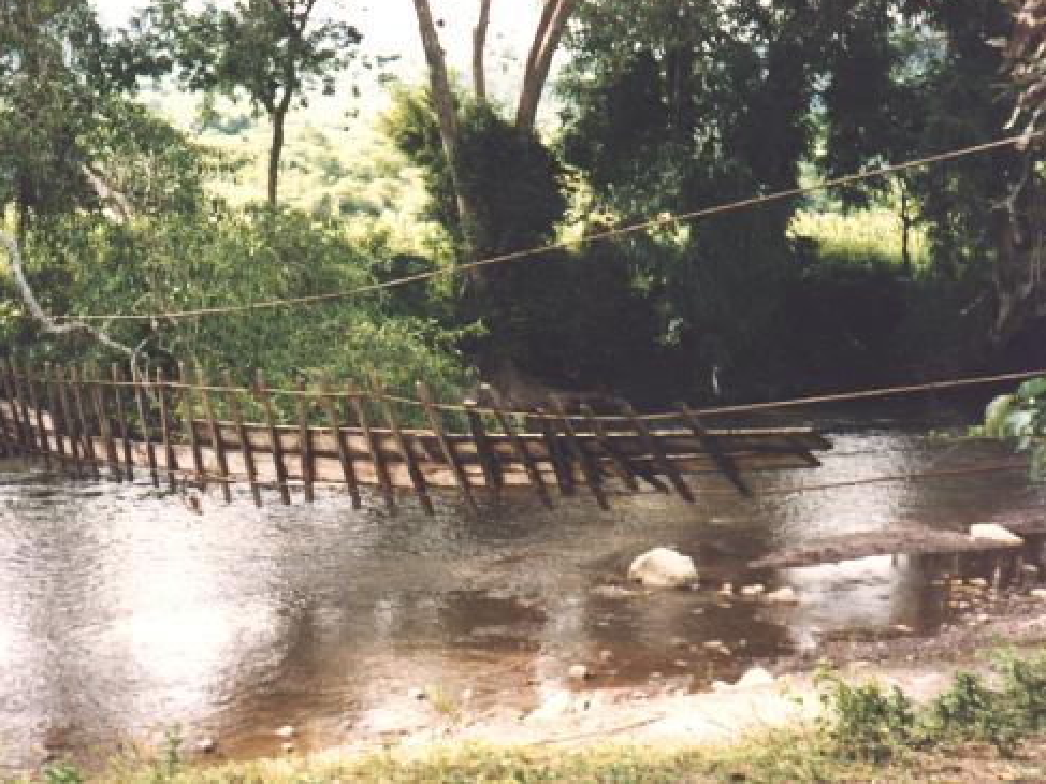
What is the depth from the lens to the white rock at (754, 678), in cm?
677.1
